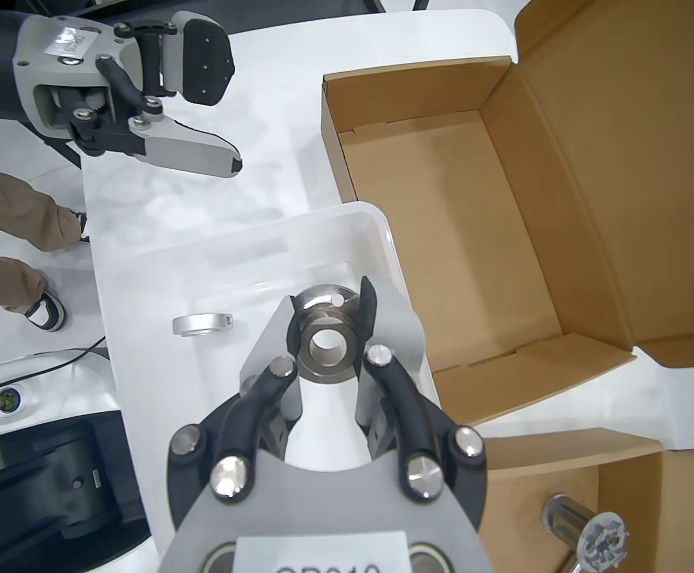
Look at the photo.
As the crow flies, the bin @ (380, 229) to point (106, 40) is 20.2 centimetres.
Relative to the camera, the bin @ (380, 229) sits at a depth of 18.2 centimetres.
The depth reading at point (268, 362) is 8.8 centimetres.
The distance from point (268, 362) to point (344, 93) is 26.3 centimetres.
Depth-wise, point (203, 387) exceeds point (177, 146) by 11.0 centimetres.
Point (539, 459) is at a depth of 20.1 centimetres.
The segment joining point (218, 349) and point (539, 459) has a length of 29.4 centimetres.
